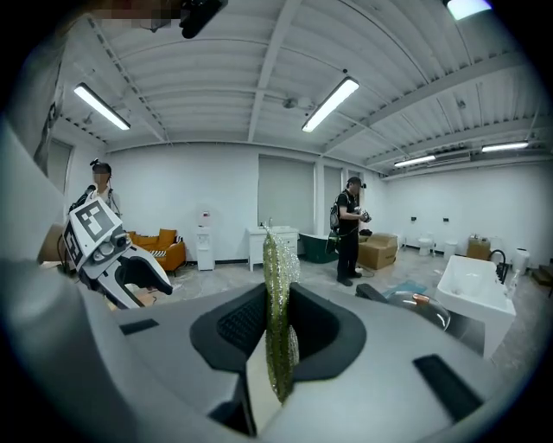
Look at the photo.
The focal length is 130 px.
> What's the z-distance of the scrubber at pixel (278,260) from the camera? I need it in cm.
Approximately 9.6 cm
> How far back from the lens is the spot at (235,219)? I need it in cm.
Approximately 279.8 cm
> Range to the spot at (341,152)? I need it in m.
Approximately 3.273 m
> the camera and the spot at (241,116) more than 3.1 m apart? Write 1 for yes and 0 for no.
0
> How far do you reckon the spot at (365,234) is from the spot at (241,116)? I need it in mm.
Approximately 3953 mm
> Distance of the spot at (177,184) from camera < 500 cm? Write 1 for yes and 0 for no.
1
